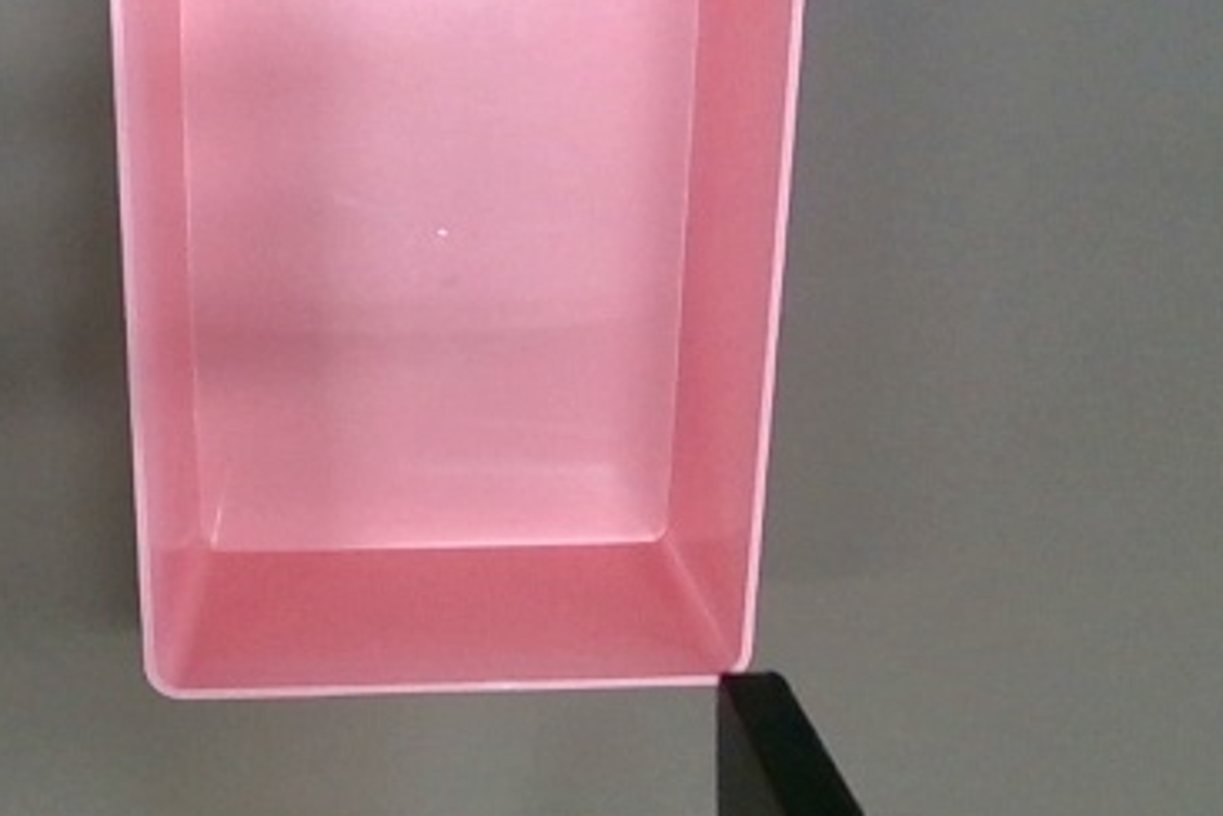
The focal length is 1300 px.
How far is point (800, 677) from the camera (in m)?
0.64
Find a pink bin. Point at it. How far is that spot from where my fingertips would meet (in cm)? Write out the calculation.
Where the fingertips would meet: pixel (337, 697), depth ~ 16.4 cm
Pink bin: pixel (456, 112), depth ~ 55.4 cm
Forward = object depth - fingertip depth = 55.4 - 16.4 = 39.0 cm
Right of the fingertips ~ 2.5 cm
Down from the fingertips ~ -10.8 cm
Straight-line distance = sqrt(forward**2 + right**2 + down**2) = sqrt(39.0**2 + 2.5**2 + (-10.8)**2) = 40.5 cm
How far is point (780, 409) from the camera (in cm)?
59.8
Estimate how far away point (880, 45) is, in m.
0.56
